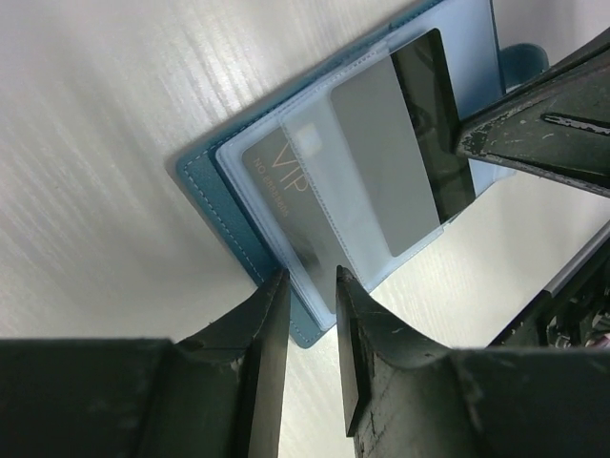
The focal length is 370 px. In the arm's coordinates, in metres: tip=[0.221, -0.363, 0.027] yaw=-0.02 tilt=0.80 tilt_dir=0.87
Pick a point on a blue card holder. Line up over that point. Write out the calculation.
Blue card holder: at (524, 61)
Where the gripper would land: (303, 272)
Error right in the picture ≈ 0.129 m
Error up in the picture ≈ 0.090 m
Picture right, in the arm's axes = (cos(yaw), sin(yaw)) = (cos(-0.02), sin(-0.02)) = (1.000, -0.020)
Picture up, in the arm's axes = (-sin(yaw), cos(yaw)) = (0.020, 1.000)
Move = error right · picture right + error up · picture up = 0.129 · (1.000, -0.020) + 0.090 · (0.020, 1.000) = (0.131, 0.087) m
New position = tip + move = (0.221, -0.363) + (0.131, 0.087) = (0.352, -0.276) m
Distance to move = √(0.131² + 0.087²) = 0.157 m
Lined up to begin with (within 0.02 m)? 0.157 ≥ 0.02, so no
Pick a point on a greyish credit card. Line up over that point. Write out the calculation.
Greyish credit card: at (270, 161)
Where the gripper would land: (303, 272)
Error right in the picture ≈ -0.014 m
Error up in the picture ≈ 0.047 m
Picture right, in the arm's axes = (cos(yaw), sin(yaw)) = (cos(-0.02), sin(-0.02)) = (1.000, -0.020)
Picture up, in the arm's axes = (-sin(yaw), cos(yaw)) = (0.020, 1.000)
Move = error right · picture right + error up · picture up = -0.014 · (1.000, -0.020) + 0.047 · (0.020, 1.000) = (-0.013, 0.047) m
New position = tip + move = (0.221, -0.363) + (-0.013, 0.047) = (0.208, -0.316) m
Distance to move = √((-0.013)² + 0.047²) = 0.049 m
Lined up to begin with (within 0.02 m)? 0.049 ≥ 0.02, so no
